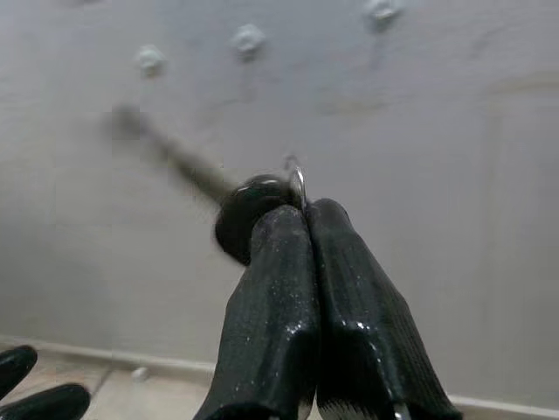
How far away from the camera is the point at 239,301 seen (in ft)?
0.203

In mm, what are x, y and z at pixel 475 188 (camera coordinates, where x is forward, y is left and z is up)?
(632, -351, 34)

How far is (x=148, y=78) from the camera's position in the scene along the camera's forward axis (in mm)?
749

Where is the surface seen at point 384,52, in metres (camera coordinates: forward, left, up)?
(0.589, -0.175, 0.257)

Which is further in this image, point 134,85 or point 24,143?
point 24,143

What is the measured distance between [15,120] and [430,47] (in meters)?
0.989

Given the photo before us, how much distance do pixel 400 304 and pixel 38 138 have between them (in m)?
1.079

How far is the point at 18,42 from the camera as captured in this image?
852 mm

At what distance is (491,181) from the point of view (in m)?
0.619

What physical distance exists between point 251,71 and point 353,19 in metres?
0.202

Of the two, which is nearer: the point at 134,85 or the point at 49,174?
the point at 134,85

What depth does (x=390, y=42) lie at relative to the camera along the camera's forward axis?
1.902 ft

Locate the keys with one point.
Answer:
(297, 183)

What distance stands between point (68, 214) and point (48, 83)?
0.346 meters

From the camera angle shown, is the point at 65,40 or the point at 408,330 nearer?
the point at 408,330

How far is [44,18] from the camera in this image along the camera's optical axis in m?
0.821

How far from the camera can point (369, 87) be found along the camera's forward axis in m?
0.617

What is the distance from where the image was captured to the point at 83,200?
936 mm
